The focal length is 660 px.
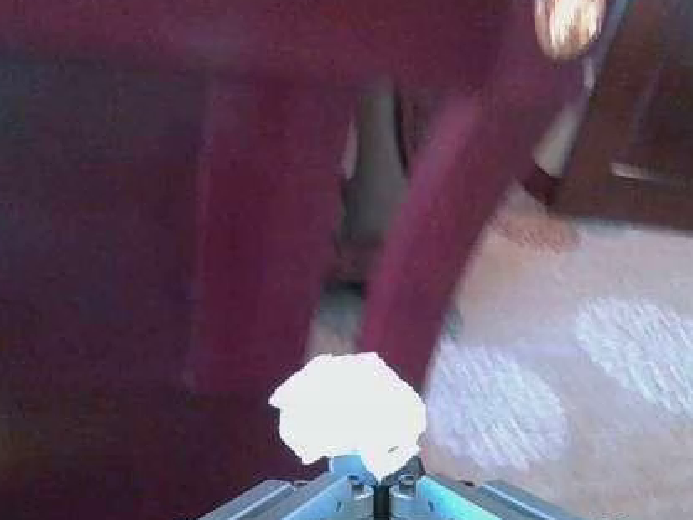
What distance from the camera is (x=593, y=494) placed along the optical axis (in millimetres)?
1041

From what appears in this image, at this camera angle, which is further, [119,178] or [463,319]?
[463,319]

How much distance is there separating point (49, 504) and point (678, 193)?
1.954 metres

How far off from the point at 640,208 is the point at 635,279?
39.2 centimetres

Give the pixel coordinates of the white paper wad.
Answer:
(348, 408)

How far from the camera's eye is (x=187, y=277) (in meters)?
0.883

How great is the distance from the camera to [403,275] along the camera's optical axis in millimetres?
523

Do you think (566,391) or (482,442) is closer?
(482,442)

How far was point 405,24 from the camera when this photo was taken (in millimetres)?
360

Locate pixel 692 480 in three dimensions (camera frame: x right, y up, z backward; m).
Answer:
(0.601, -0.384, -1.112)

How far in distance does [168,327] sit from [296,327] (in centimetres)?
18.4

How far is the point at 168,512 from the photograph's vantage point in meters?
0.767

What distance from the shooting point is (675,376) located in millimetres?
1392

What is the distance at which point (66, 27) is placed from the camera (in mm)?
316

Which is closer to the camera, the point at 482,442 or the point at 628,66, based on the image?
the point at 482,442

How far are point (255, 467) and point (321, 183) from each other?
390mm

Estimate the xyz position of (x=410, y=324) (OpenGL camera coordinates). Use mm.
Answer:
(54, -55, -554)

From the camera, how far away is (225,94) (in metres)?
0.786
